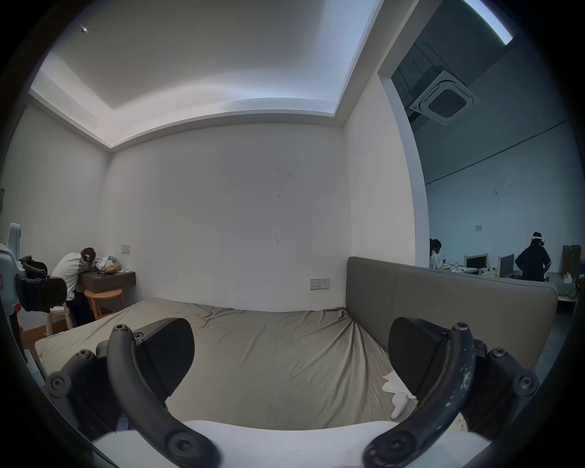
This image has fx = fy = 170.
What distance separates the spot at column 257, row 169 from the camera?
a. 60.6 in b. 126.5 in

a. 60.6 in

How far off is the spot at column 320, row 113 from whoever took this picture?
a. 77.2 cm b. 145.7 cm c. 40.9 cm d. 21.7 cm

b. 145.7 cm

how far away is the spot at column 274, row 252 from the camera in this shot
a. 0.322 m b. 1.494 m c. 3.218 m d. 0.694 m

b. 1.494 m

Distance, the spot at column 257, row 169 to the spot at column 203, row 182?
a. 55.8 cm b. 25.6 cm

a. 55.8 cm

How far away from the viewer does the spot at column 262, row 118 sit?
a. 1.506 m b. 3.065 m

a. 1.506 m

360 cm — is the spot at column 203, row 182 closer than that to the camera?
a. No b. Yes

b. Yes

